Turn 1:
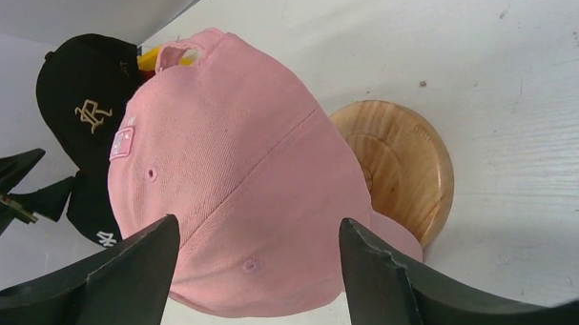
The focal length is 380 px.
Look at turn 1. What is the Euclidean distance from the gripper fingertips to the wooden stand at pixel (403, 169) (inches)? It measures 7.9 inches.
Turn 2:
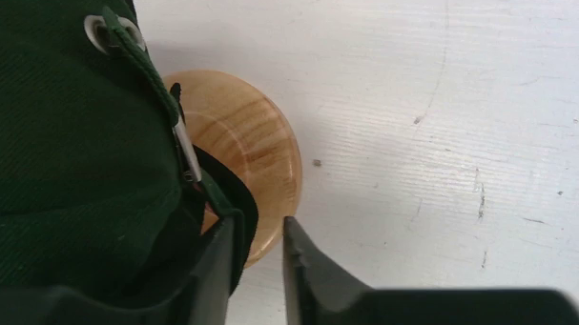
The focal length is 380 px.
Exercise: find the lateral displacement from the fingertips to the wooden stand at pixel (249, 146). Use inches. 0.4 inches to the left, more or less.
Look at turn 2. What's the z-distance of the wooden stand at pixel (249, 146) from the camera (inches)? The wooden stand at pixel (249, 146) sits about 10.2 inches away.
